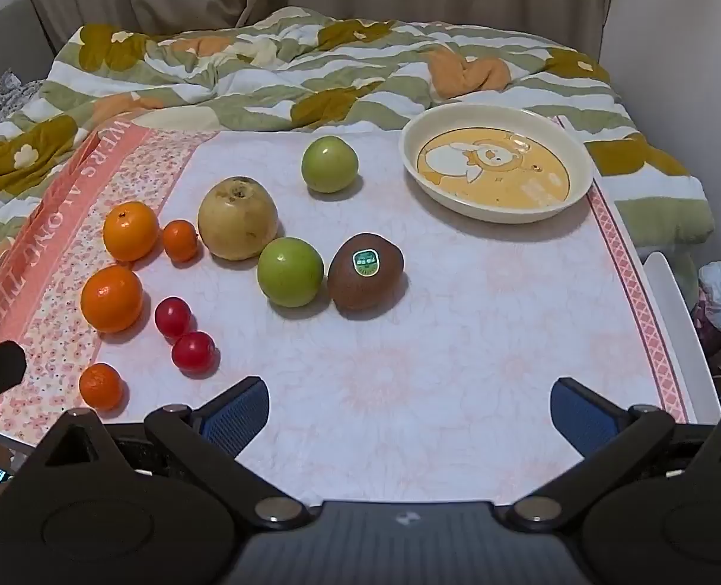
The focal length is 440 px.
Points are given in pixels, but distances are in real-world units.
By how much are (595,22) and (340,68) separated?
0.907 m

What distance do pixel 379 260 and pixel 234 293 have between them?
5.07 inches

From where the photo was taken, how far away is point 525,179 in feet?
1.395

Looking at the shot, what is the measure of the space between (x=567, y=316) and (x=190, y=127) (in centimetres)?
83.0

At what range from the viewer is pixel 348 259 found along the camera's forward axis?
326 mm

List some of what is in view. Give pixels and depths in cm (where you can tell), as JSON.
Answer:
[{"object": "kiwi", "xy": [366, 271], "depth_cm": 32.0}, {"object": "cream plate", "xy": [417, 161]}]

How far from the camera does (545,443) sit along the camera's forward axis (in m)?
0.266

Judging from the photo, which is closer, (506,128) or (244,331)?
(244,331)

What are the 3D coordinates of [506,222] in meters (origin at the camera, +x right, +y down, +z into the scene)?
(0.129, -0.062, 0.374)

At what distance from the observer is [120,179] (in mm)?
484

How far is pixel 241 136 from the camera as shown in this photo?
0.539 m

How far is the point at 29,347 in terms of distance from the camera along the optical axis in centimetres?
33.8

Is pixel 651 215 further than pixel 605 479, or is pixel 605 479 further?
pixel 651 215

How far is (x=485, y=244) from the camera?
1.245 feet

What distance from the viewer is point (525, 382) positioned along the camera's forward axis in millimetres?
296

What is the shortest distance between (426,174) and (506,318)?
0.180m

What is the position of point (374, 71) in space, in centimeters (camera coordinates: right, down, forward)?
(2.4, -52.5, 96.4)

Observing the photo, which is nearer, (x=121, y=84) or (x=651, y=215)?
(x=651, y=215)
